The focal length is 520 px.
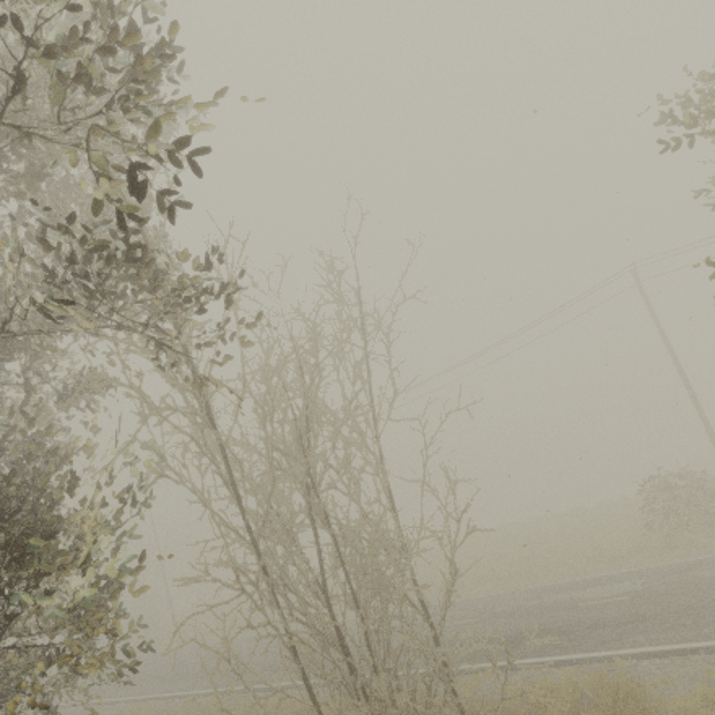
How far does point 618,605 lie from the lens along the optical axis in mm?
14844

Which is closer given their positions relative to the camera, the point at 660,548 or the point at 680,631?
the point at 680,631

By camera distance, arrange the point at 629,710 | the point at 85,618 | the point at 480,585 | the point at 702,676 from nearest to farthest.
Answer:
1. the point at 85,618
2. the point at 629,710
3. the point at 702,676
4. the point at 480,585

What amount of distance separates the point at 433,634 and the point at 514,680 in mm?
5141

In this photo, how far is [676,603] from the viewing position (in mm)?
13650

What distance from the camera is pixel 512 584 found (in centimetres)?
2227

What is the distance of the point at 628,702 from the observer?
964 centimetres

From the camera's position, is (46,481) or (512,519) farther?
(512,519)

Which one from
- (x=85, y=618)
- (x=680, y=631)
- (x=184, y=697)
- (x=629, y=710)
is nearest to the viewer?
(x=85, y=618)

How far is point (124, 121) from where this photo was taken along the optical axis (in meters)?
9.31

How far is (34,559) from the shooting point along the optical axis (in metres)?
5.77

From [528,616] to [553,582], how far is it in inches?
192

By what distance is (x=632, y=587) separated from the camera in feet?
52.6

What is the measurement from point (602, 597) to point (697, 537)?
20.0 ft

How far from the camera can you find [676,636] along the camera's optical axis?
11.9 meters

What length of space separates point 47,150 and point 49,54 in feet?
16.7

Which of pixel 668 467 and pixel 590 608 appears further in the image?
pixel 668 467

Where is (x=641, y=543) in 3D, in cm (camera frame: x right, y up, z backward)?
(1165, -772, -2134)

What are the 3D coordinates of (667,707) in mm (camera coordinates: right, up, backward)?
(5762, -6551, -9518)

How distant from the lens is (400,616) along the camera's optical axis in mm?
9034

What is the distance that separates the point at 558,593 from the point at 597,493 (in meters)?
32.9
